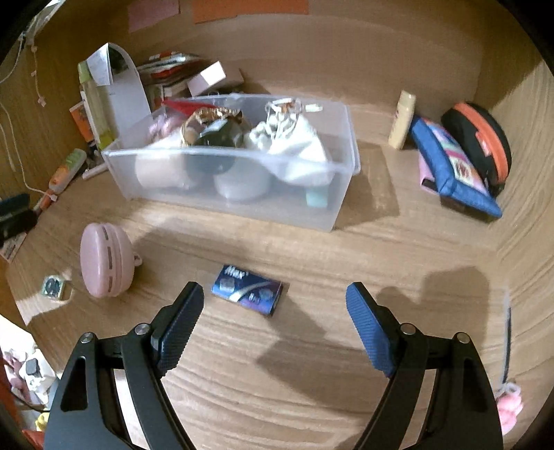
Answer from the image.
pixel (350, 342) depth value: 0.128 m.
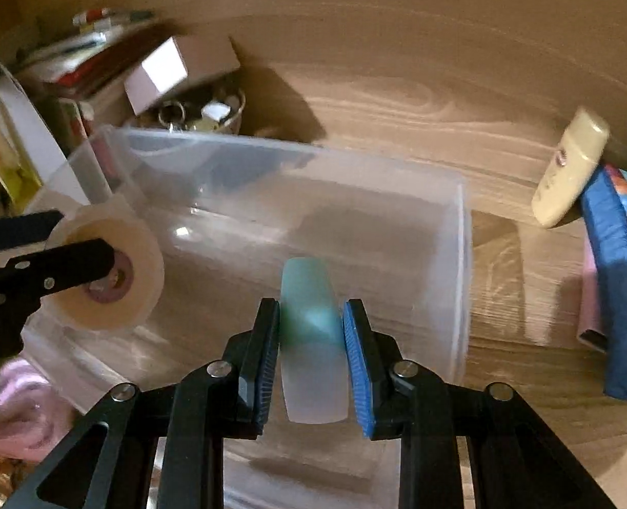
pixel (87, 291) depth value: 0.119 m.
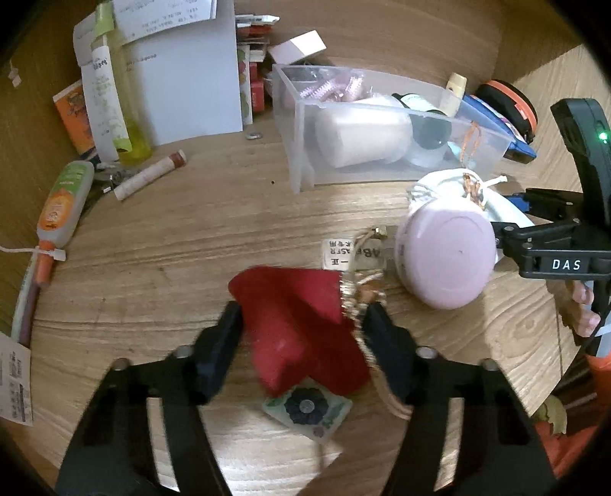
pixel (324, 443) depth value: 0.083 m.
